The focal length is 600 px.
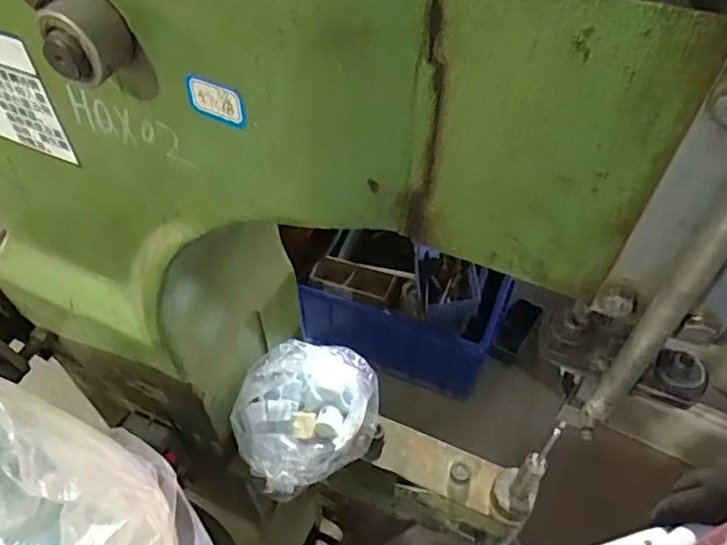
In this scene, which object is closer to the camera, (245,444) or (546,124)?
(546,124)

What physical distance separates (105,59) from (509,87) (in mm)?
148

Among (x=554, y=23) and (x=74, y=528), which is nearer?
(x=554, y=23)

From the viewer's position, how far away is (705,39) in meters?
0.16

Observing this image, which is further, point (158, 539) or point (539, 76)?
point (158, 539)

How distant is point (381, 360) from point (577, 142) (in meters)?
1.50

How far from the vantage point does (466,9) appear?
0.18 meters

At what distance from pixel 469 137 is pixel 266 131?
0.257 ft

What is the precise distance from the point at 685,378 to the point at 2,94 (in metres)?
0.36

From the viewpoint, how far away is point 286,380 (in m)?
0.58

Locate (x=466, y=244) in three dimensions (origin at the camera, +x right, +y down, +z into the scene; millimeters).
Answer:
(42, -11, 253)

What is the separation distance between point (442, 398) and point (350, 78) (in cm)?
155.3

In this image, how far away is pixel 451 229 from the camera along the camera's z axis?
25.0 cm

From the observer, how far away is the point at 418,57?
0.640 ft

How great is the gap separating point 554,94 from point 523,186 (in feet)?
0.13

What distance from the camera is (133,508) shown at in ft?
1.05

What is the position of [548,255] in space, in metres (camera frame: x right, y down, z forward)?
(0.071, -0.007, 0.239)

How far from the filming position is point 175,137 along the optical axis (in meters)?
0.27

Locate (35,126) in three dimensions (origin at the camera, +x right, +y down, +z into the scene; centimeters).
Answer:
(-17.9, -8.0, 31.4)

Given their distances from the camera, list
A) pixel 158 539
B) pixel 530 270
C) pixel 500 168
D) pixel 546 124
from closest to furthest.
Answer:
pixel 546 124
pixel 500 168
pixel 530 270
pixel 158 539

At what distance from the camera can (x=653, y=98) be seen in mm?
176

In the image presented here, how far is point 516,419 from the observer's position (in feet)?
5.50

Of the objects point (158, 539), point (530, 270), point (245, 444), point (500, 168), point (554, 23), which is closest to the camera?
point (554, 23)
